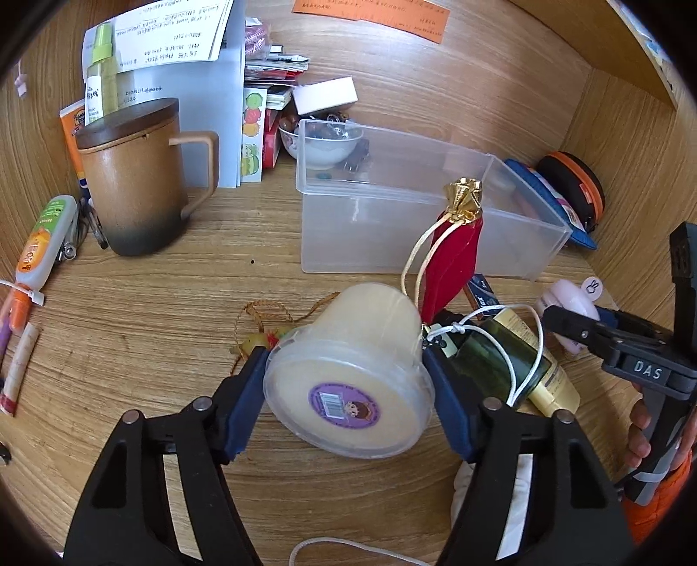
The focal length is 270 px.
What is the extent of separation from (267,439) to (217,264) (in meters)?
0.134

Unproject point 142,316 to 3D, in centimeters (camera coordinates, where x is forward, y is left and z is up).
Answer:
(14.4, 14.2, -2.4)

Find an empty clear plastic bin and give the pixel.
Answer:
[418,209]

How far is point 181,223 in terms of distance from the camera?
19.3 centimetres

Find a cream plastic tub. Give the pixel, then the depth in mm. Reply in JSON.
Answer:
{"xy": [353, 370], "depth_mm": 82}

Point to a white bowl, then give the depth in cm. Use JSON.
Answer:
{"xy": [323, 144], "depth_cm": 26.9}

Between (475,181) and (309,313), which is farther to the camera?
(309,313)

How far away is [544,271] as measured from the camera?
27.5 centimetres

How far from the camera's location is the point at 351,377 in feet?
0.274

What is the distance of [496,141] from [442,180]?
0.624ft

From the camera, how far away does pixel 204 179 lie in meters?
0.253

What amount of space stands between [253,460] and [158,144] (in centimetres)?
20.3

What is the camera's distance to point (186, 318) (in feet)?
0.503

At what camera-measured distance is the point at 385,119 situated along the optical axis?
1.138 ft

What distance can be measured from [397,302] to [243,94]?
0.827 feet

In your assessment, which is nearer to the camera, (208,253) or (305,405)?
(305,405)

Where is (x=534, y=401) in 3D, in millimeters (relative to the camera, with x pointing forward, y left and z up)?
(141, -130, -84)

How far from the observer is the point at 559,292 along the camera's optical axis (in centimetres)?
16.2

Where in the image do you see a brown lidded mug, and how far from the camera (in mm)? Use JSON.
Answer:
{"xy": [135, 183], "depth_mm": 132}

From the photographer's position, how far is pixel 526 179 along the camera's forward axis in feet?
1.163

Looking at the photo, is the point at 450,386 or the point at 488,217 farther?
the point at 488,217
